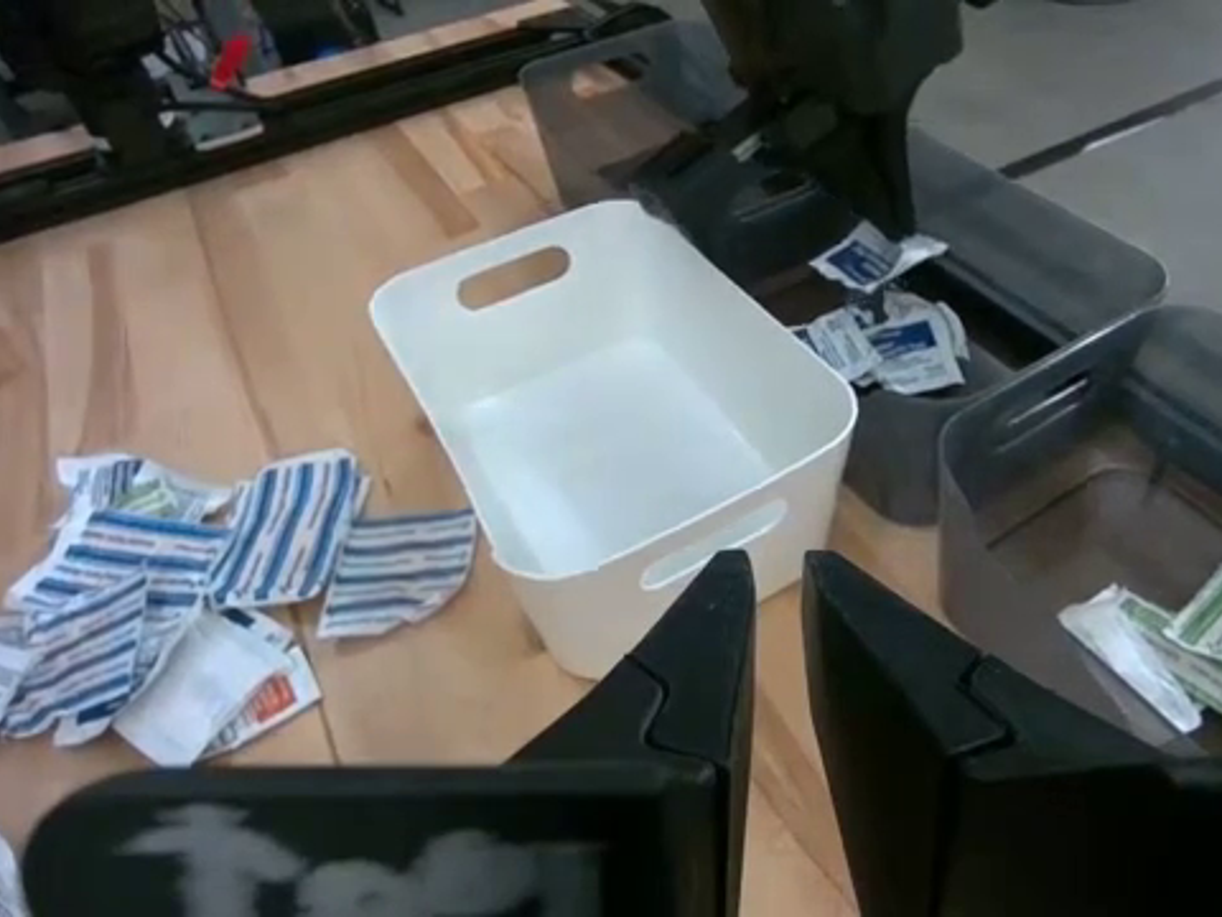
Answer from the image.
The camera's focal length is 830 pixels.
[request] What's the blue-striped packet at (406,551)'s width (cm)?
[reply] 5.8
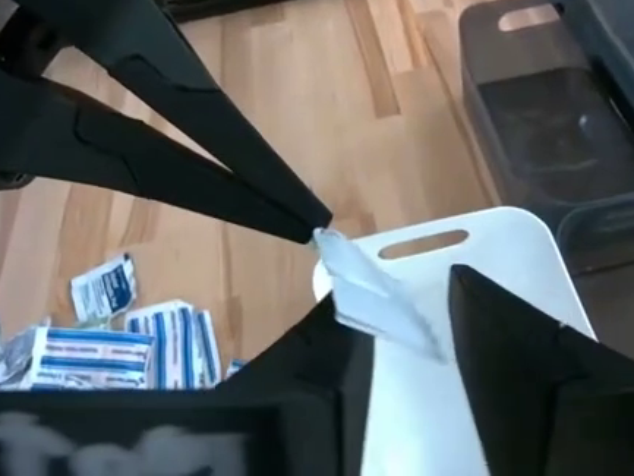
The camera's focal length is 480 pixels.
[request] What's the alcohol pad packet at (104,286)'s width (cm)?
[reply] 5.0
